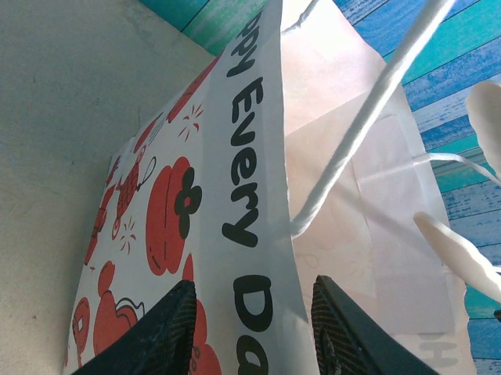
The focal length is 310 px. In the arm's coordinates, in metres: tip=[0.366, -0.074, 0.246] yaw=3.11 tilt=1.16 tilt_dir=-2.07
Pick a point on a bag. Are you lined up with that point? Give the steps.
Bag: at (197, 202)
Spot straight below the gripper: (253, 293)
Error right in the picture: about -0.002 m
Error up in the picture: about 0.041 m
Picture right, in the arm's axes = (cos(yaw), sin(yaw)) = (cos(3.11), sin(3.11)) = (-1.000, 0.032)
Picture up, in the arm's axes = (-sin(yaw), cos(yaw)) = (-0.032, -1.000)
Move = error right * picture right + error up * picture up = -0.002 * (-1.000, 0.032) + 0.041 * (-0.032, -1.000) = (0.001, -0.041) m
Goal = tip + move = (0.366, -0.074) + (0.001, -0.041) = (0.367, -0.115) m
Length of the move = sqrt(0.001^2 + (-0.041)^2) = 0.041 m
Lined up (within 0.02 m)? 0.041 >= 0.02, so no
